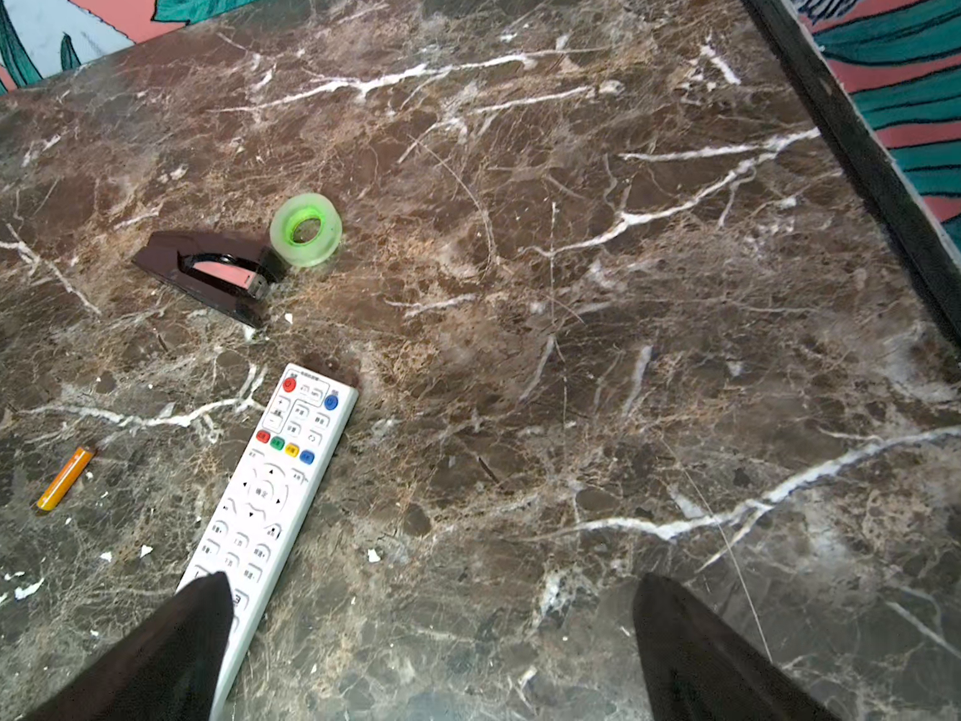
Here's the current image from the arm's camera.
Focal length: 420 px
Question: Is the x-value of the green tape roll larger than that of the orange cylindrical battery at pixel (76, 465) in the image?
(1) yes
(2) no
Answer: (1)

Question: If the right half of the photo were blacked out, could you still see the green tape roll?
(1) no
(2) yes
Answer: (2)

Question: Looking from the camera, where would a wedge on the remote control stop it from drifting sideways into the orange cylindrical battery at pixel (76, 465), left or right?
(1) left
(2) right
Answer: (1)

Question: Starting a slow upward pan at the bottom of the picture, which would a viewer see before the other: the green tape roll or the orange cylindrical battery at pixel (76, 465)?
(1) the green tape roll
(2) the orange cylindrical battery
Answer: (2)

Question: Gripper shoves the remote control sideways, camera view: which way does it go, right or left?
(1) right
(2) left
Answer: (2)

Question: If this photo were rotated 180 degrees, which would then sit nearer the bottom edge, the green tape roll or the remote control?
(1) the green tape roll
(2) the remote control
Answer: (1)

